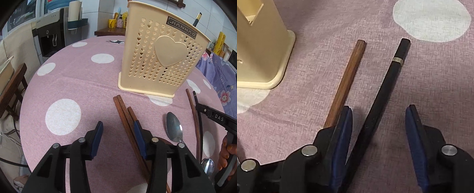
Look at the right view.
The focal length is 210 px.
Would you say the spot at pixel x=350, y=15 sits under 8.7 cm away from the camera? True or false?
false
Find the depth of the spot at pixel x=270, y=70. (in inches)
6.2 in
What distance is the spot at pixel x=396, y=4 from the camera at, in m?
0.178 m
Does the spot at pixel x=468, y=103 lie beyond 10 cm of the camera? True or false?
true
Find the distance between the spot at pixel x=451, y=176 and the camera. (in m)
0.066 m
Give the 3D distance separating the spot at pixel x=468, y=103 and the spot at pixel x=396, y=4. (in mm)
113 mm
